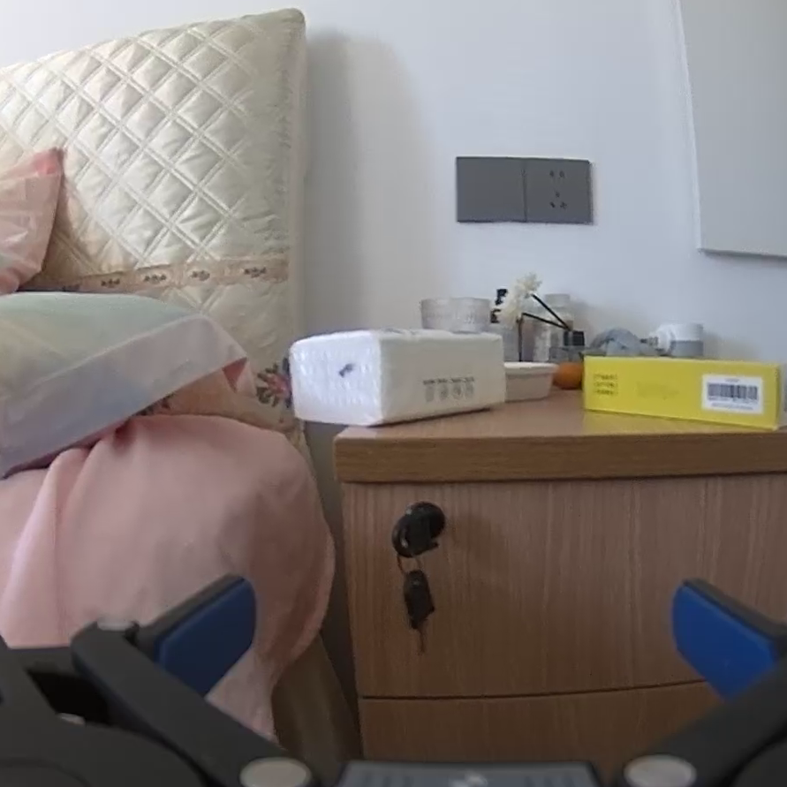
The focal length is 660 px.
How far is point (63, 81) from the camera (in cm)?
60.6
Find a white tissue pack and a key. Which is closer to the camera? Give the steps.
White tissue pack: pixel (397, 375), depth ≈ 40.0 cm
Key: pixel (416, 598), depth ≈ 35.3 cm
Comparison: 35.3 < 40.0
Answer: key
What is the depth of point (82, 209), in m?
0.614
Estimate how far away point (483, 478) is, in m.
0.363
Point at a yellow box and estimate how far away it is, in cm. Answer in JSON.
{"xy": [691, 392], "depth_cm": 41.1}
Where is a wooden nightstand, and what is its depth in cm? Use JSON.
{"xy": [633, 445], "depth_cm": 36.2}
